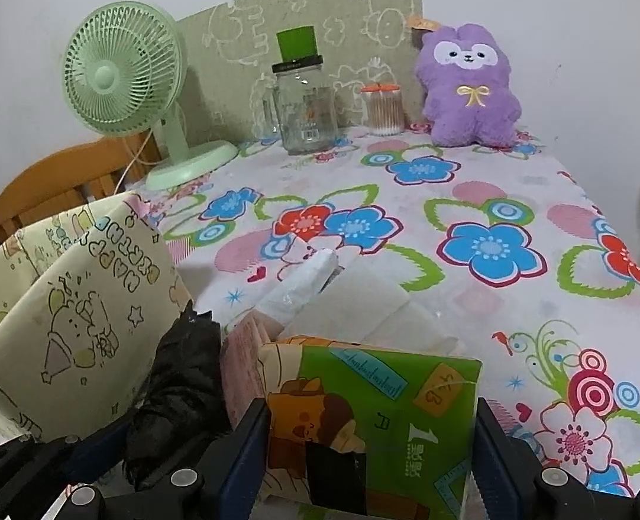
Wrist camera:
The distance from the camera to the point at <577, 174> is fifty-five centimetres.
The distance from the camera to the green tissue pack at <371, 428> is nine centimetres.
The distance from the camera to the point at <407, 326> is fourteen centimetres.
